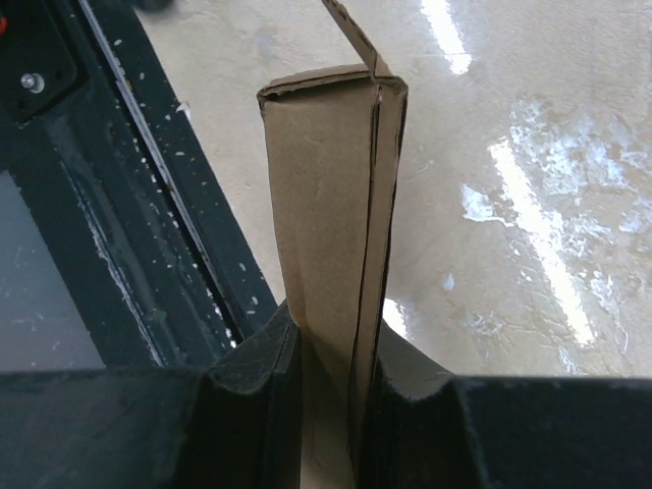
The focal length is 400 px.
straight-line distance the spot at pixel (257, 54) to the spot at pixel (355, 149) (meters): 0.20
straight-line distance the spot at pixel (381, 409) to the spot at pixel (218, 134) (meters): 0.24
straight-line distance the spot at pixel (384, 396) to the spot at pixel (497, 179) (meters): 0.19
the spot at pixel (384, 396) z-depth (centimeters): 6
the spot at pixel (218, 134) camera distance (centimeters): 26
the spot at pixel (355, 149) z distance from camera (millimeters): 79
